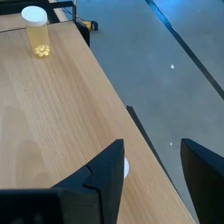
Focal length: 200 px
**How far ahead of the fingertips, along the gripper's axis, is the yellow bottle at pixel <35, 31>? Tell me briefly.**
16.3 centimetres from the fingertips.

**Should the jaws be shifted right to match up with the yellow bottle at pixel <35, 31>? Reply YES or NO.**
NO.

